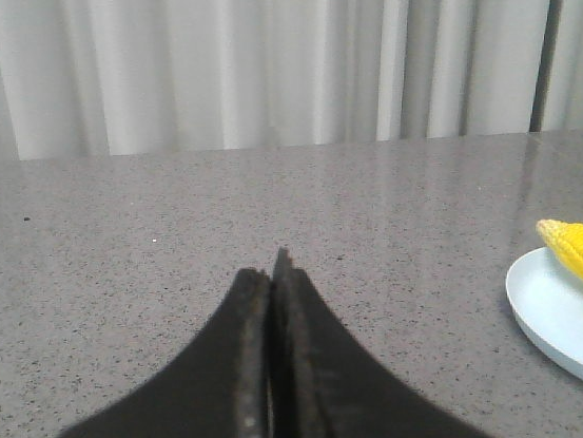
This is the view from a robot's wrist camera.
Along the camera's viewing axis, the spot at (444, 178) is 661 millimetres out.
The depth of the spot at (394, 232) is 534 millimetres.
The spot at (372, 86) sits 784 millimetres from the camera.
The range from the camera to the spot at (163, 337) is 394 millimetres.
